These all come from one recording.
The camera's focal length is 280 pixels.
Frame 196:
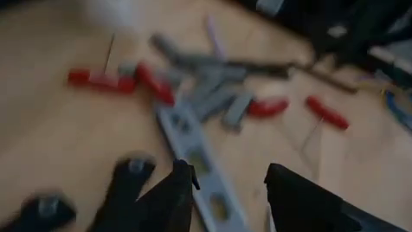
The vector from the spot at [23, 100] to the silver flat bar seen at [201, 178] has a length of 0.204 m.
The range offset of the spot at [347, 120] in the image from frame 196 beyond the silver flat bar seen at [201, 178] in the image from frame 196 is 0.157 m.
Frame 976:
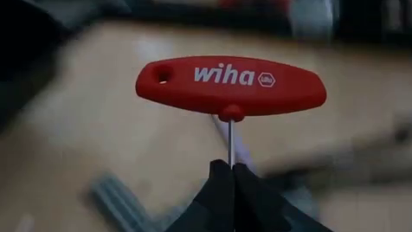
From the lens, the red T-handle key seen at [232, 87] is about 0.114 m away.
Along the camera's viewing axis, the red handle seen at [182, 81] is 0.115 m out.
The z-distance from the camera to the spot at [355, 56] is 0.358 m.
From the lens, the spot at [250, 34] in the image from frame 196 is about 0.571 m away.
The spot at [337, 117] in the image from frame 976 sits 0.270 m from the camera.
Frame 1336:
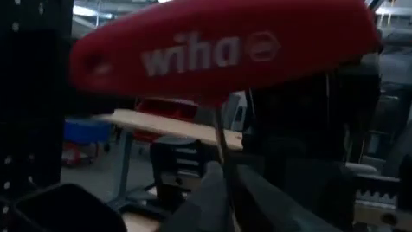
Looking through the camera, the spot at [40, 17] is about 0.355 m away.
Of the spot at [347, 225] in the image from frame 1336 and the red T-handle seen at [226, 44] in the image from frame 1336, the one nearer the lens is the red T-handle seen at [226, 44] in the image from frame 1336.
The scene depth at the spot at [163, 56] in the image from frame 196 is 0.426 m.
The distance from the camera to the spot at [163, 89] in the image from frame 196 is 0.338 m.
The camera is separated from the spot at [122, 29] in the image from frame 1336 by 0.076 m.
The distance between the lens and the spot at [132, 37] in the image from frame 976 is 0.421 m.
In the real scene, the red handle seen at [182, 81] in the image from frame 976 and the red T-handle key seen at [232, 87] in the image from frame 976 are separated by 0.020 m, point to point.
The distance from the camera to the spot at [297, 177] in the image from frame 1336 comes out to 0.137 m.
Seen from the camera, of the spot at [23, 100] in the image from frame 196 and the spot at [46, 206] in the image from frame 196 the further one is the spot at [23, 100] in the image from frame 196.
